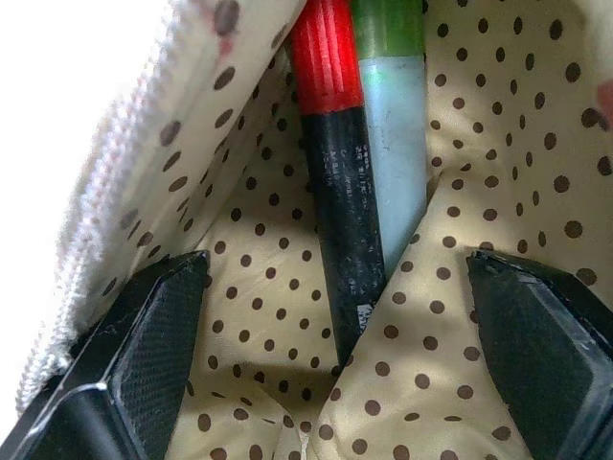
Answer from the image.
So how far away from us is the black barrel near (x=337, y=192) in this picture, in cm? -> The camera is 9.6 centimeters from the black barrel near (x=337, y=192).
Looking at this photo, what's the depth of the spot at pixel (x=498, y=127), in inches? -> The spot at pixel (x=498, y=127) sits about 4.0 inches away.
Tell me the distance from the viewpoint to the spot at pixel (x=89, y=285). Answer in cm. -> Estimated at 6.4 centimeters.
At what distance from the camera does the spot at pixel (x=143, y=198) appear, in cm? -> Its depth is about 6.5 centimeters.
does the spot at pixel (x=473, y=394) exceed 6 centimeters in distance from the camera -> yes
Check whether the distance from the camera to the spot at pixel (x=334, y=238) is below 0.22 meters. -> yes
